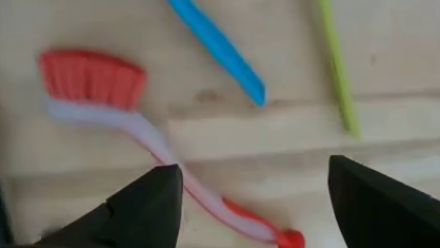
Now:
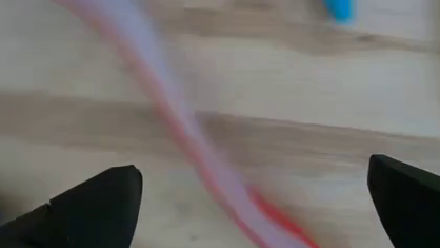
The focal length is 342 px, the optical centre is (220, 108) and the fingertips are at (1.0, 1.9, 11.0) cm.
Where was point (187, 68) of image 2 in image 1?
[175, 140]
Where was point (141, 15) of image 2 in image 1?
[146, 121]
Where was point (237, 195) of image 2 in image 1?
[215, 204]
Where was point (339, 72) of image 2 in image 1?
[264, 123]
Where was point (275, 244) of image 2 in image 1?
[242, 226]
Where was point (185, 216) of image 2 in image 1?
[188, 218]
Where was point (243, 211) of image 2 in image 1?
[220, 212]
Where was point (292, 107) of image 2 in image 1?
[240, 147]
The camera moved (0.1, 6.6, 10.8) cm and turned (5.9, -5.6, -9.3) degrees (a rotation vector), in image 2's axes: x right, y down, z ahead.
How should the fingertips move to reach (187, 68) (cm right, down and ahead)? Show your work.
In image 1: (175, 140)
Lens distortion: small
With the camera's turn undone = (175, 140) rotated by (-5.9, 5.6, 9.3) degrees = (201, 170)
Parallax in y = 170 − 68 = 102 px
Pixels from centre = 170 − 108 = 62 px
Depth = (focal length × move down − pixels from centre × move ahead) ÷ parallax = (342 × 6.6 − 62 × 10.8) ÷ 102 = (2257.2 − 669.6) ÷ 102 = 1587.6 ÷ 102 = 15.6 cm
Right of the camera = (x − centre x) × depth ÷ focal length = (187 − 220) × 15.6 ÷ 342 = -1.5 cm
Down from the camera = (y − centre y) × depth ÷ focal length = (68 − 108) × 15.6 ÷ 342 = -1.8 cm
Offset = (right, down, depth) − fingertips = (-1.5, -1.8, 15.6) − (1.0, 1.9, 11.0) = (-2.5, -3.7, 4.6) cm
If I closed now, would that point be between the fingertips? no
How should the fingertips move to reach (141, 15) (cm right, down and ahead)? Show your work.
In image 1: (146, 121)
Lens distortion: small
With the camera's turn undone = (146, 121) rotated by (-5.9, 5.6, 9.3) degrees = (176, 147)
Parallax in y = 147 − 15 = 132 px
Pixels from centre = 147 − 108 = 39 px
Depth = (focal length × move down − pixels from centre × move ahead) ÷ parallax = (342 × 6.6 − 39 × 10.8) ÷ 132 = (2257.2 − 421.2) ÷ 132 = 1836 ÷ 132 = 13.9 cm
Right of the camera = (x − centre x) × depth ÷ focal length = (141 − 220) × 13.9 ÷ 342 = -3.2 cm
Down from the camera = (y − centre y) × depth ÷ focal length = (15 − 108) × 13.9 ÷ 342 = -3.8 cm
Offset = (right, down, depth) − fingertips = (-3.2, -3.8, 13.9) − (1.0, 1.9, 11.0) = (-4.2, -5.7, 2.9) cm
If I closed now, would that point be between the fingertips? no
